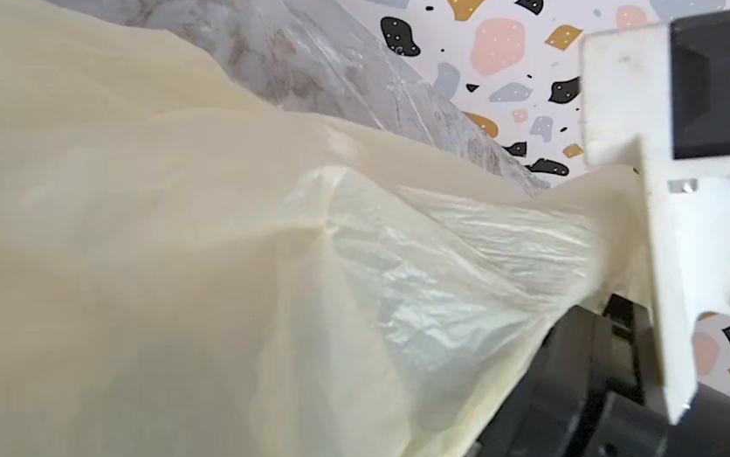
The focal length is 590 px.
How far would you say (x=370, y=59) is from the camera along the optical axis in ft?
1.599

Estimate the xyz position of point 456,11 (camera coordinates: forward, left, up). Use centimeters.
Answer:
(51.2, -7.9, 17.2)

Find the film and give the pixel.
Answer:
(5, 303)

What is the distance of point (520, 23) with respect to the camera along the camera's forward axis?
517 mm

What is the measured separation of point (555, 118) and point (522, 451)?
541 mm

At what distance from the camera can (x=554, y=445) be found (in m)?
0.118

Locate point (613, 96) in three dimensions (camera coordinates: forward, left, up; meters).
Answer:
(0.142, -0.060, 0.029)

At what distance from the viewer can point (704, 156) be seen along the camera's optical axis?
13.6cm

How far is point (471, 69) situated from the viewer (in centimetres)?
56.2

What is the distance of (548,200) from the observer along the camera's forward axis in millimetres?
167

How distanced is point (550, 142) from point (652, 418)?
55.6 centimetres

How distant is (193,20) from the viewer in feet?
1.193

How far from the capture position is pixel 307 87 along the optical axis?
421mm
